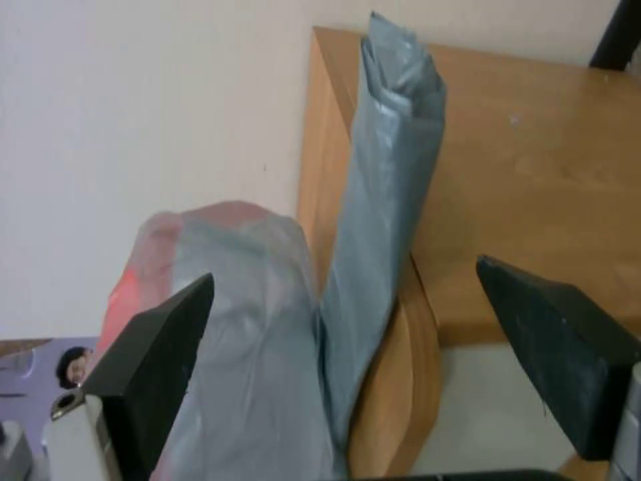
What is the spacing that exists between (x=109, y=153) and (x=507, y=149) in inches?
17.50

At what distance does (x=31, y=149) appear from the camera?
0.394 meters

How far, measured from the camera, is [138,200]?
1.478 ft

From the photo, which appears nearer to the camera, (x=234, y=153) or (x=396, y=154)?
(x=396, y=154)

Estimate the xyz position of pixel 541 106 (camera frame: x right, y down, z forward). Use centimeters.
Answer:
(22.5, -10.2, 33.0)

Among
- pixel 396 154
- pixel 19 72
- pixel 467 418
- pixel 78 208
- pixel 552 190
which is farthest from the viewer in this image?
pixel 78 208

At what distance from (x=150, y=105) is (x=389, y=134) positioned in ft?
1.221

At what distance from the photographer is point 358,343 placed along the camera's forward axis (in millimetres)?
164

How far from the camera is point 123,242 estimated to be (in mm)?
482

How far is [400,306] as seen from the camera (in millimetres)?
140

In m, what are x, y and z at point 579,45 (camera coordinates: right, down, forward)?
(0.365, -0.206, 0.458)

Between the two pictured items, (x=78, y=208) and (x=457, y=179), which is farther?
(x=78, y=208)

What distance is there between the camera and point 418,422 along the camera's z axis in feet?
0.449

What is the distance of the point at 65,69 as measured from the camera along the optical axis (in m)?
0.357

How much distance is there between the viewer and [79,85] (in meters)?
0.367

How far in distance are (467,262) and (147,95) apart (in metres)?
0.383

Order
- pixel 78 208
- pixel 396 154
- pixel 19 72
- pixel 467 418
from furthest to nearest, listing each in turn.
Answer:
1. pixel 78 208
2. pixel 19 72
3. pixel 467 418
4. pixel 396 154

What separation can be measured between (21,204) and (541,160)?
59.1cm

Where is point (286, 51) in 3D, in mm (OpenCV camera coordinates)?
(-42, -169, 390)

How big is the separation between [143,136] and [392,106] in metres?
0.391

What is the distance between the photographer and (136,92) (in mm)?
382

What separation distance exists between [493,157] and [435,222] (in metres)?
0.099

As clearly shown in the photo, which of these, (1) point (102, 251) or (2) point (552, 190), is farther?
(1) point (102, 251)
